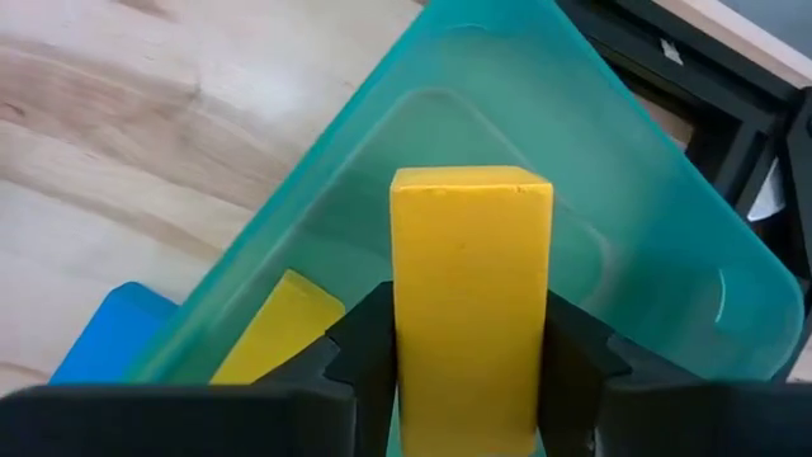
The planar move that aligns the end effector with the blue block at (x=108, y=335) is 4 inches left and 1 inch down.
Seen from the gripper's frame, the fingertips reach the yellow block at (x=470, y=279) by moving 0 inches right, 1 inch up and 1 inch back.
